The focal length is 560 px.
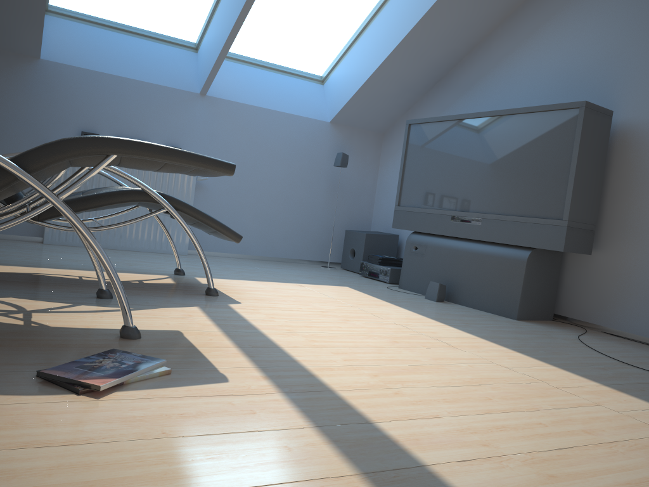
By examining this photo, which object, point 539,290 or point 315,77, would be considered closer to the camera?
point 539,290

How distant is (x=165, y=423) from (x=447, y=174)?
140 inches

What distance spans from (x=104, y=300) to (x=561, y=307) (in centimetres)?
304

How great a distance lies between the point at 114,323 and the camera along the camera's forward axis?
7.32ft

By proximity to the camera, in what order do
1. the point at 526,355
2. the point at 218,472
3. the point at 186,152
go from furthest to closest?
the point at 526,355, the point at 186,152, the point at 218,472

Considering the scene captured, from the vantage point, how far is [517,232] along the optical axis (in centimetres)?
384

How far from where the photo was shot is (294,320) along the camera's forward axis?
2.76 meters

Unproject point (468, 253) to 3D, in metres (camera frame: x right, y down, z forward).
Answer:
(1.06, 0.08, 4.16)

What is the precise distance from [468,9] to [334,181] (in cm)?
215

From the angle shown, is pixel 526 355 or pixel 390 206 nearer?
pixel 526 355

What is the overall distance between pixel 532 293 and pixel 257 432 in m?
2.92

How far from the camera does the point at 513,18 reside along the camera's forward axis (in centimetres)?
465

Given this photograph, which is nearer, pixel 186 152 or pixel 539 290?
pixel 186 152

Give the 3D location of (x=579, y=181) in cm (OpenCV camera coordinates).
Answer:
(161, -39, 355)

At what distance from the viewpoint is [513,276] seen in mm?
3805

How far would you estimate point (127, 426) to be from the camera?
1.27m

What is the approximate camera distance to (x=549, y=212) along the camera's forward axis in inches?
144

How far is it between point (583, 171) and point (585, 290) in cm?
84

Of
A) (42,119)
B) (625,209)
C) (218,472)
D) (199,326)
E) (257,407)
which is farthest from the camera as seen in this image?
(42,119)

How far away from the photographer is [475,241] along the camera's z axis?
418 cm

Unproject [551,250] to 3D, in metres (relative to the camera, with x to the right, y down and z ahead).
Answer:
(1.46, 0.04, 3.61)

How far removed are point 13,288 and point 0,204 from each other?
41 cm

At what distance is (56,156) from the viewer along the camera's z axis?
1898 mm
